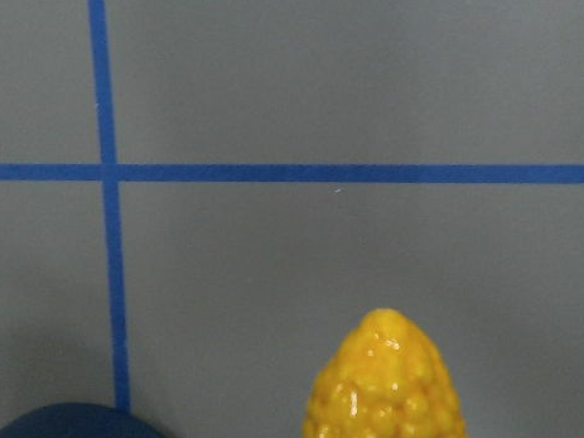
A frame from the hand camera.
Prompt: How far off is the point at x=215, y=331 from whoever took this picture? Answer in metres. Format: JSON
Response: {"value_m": 0.332}

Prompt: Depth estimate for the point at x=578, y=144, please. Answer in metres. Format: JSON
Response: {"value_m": 0.280}

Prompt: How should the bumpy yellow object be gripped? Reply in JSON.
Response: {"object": "bumpy yellow object", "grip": "close the jaws on opposite sides, below the narrow tip", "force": "gentle but firm"}

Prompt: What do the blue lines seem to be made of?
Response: They look like strips of tape or painted lines.

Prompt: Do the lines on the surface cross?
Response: Yes, two of them cross towards the upper left.

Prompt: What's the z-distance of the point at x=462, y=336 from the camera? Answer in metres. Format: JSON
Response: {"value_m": 0.303}

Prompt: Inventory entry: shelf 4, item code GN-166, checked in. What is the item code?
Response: The item code is GN-166.

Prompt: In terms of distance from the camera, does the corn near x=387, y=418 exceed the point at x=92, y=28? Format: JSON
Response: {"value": false}

